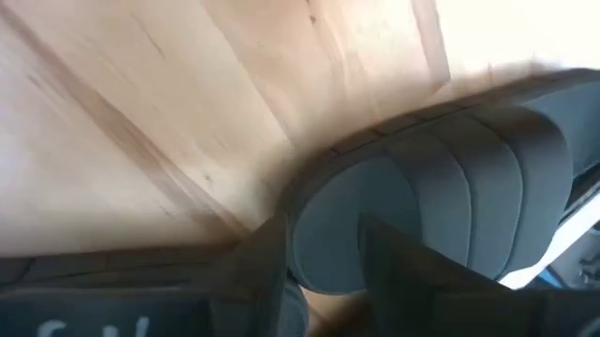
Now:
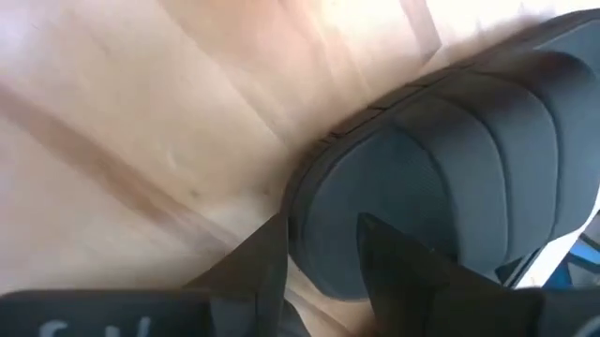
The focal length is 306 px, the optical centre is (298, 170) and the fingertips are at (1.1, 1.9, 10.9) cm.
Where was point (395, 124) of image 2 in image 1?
[388, 152]
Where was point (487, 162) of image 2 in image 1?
[458, 202]
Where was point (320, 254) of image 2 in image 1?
[305, 251]
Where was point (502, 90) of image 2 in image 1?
[486, 139]
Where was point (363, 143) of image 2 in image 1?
[357, 165]
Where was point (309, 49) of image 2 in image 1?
[331, 66]
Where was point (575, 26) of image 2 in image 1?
[573, 85]
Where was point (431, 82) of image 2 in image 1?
[430, 118]
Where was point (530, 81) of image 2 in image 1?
[509, 137]
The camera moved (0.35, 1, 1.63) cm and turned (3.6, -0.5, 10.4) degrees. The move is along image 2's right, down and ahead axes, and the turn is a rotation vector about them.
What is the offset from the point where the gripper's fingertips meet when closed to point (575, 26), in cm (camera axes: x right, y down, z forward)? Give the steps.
In image 1: (573, 85)
Lens distortion: small
Without the rotation = (573, 85) rotated by (-3.6, 0.5, -10.4) degrees = (554, 57)
Shift in y = 57 - 26 = 31 px
Pixels from centre = 57 - 170 = -113 px
Depth = (focal length · move down - pixels from centre · move ahead) / shift = (306 · 1 - (-113) · 1.63) / 31 = (306 - (-184.19)) / 31 = 490.19 / 31 = 15.8 cm
Right of the camera = (x - centre x) · depth / focal length = (575 - 298) · 15.8 / 306 = 14.3 cm
Down from the camera = (y - centre y) · depth / focal length = (26 - 170) · 15.8 / 306 = -7.4 cm
From the fingertips = (right, down, depth) - fingertips = (14.3, -7.4, 15.8) - (1.1, 1.9, 10.9) = (13.2, -9.3, 4.9) cm
Would the fingertips close on that exact spot? no
